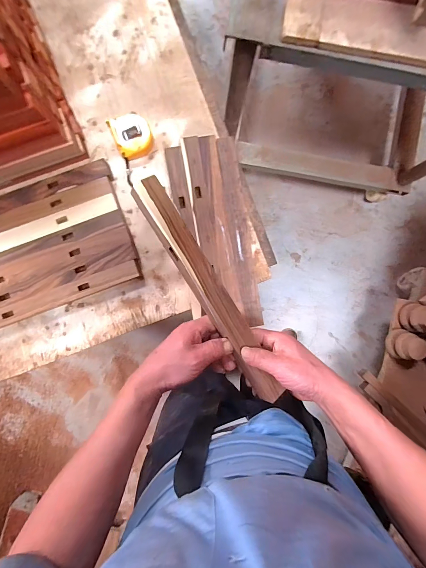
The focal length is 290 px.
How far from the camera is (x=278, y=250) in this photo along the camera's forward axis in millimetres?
1288

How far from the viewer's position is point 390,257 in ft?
4.154

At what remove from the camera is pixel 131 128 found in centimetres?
48.7

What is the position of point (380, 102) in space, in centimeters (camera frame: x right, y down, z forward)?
(73.3, -79.1, 125.9)

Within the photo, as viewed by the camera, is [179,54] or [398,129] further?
[398,129]

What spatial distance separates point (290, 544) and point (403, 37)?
2.615ft

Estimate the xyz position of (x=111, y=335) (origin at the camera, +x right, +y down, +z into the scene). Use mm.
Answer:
(-184, 94, 522)

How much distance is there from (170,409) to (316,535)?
424mm

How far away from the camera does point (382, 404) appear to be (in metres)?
1.009

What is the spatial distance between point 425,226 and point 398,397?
2.531 feet

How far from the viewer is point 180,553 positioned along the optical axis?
21.3 centimetres

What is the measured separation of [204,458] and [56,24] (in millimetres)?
741

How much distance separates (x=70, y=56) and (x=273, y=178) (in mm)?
882

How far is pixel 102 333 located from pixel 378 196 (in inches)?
46.47

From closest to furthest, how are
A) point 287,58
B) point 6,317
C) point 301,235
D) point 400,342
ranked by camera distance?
point 6,317 → point 287,58 → point 400,342 → point 301,235

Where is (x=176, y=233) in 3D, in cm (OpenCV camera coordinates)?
(-4.6, -6.3, 35.6)

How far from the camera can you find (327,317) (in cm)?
126.6

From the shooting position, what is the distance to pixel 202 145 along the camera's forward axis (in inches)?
19.32

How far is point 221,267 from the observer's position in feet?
1.625

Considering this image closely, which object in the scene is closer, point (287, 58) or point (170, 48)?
point (170, 48)

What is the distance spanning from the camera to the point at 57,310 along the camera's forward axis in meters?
0.517

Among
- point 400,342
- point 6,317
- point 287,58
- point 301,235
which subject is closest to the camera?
point 6,317

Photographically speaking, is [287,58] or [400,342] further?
[400,342]
